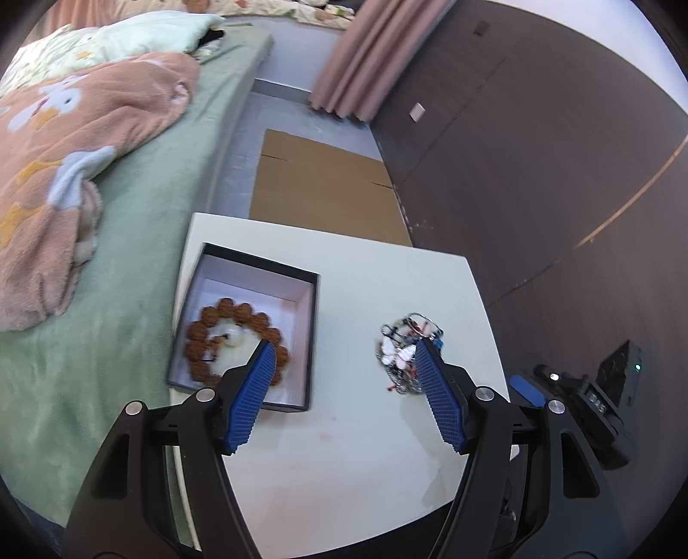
Point (x=546, y=280) — depth (mm)?

about 585 mm

Say the depth of point (x=333, y=197). Measure in mm.

about 1087 mm

Distance of point (x=486, y=192) from the lens (mm)?

about 803 mm

Find the depth of point (x=308, y=421). Measure in mm.

about 217 mm

